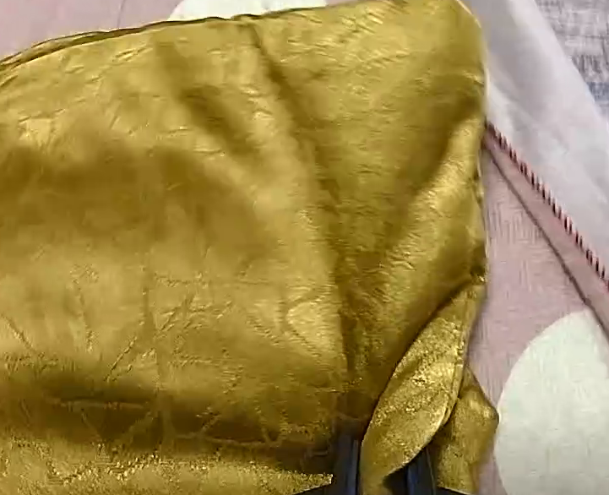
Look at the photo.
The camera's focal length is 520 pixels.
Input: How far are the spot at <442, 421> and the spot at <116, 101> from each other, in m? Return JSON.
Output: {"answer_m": 0.14}
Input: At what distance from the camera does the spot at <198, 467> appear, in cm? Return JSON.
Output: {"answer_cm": 12}
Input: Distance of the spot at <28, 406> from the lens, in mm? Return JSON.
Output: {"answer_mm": 132}
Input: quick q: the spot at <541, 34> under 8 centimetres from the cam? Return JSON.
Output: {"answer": false}
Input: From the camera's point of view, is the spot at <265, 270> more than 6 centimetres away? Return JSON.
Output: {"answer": true}
